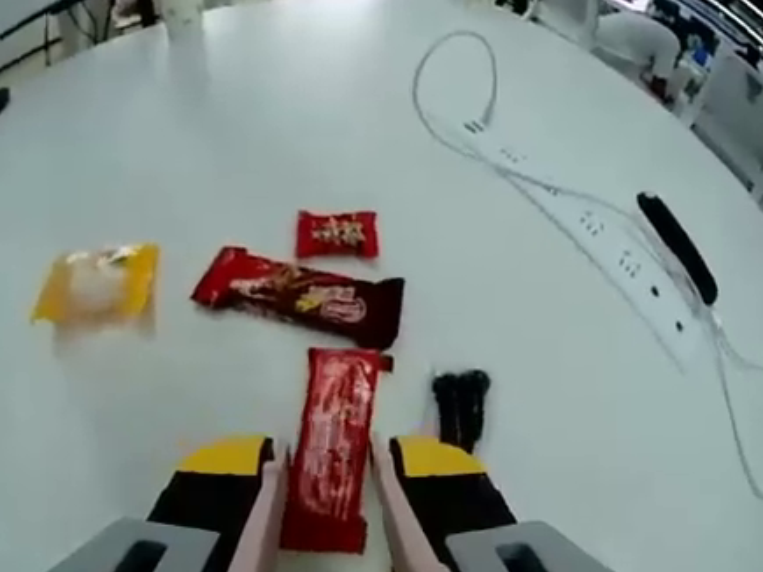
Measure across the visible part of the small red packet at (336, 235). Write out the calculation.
Real size ≈ 4.2 cm
Edge pixels: (297, 235), (377, 235)
Size in the image = 377 - 297 = 80 px
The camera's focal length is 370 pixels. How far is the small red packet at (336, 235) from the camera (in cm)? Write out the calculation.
Depth = focal length × real size / size in the image = 370 × 4.2 / 80 = 19.4 cm
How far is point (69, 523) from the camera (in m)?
0.103
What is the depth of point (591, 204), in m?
0.241
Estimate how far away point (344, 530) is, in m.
0.111
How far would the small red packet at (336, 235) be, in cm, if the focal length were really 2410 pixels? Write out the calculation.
Depth = focal length × real size / size in the image = 2410 × 4.2 / 80 = 126.5 cm
